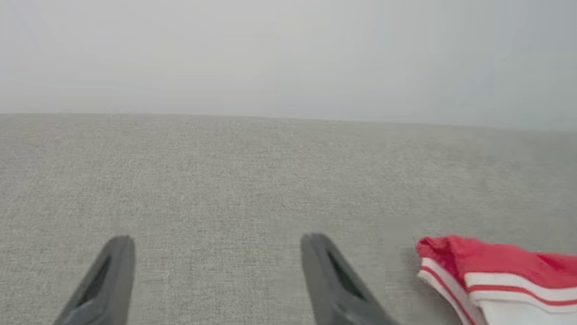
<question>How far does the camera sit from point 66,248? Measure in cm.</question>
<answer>25.0 centimetres</answer>
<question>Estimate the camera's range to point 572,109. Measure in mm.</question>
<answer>756 millimetres</answer>
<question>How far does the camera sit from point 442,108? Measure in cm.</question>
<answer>71.0 centimetres</answer>
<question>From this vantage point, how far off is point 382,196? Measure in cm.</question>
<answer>33.8 centimetres</answer>
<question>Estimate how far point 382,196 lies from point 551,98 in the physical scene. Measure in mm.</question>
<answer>539 millimetres</answer>
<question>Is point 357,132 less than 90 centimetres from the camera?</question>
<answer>yes</answer>
